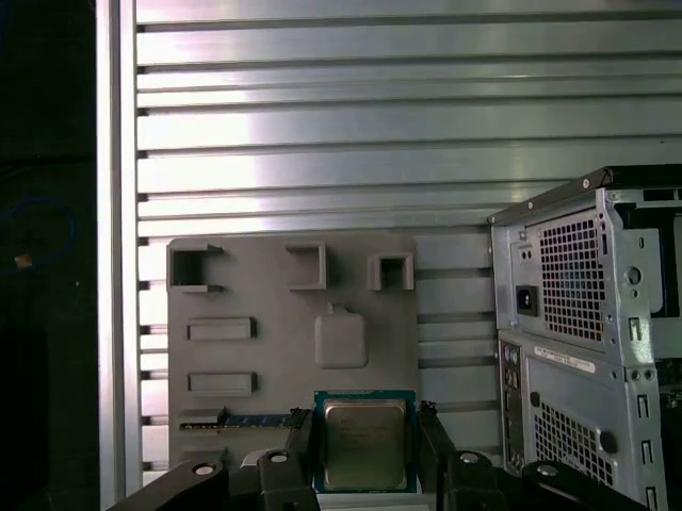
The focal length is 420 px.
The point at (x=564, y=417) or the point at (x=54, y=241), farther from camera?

the point at (x=54, y=241)

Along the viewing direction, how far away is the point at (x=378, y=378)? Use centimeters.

36.9 cm

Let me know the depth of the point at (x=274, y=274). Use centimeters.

37.2 cm

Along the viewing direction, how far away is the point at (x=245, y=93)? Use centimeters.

38.7 cm

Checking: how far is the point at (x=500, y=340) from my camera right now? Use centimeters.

36.5 cm

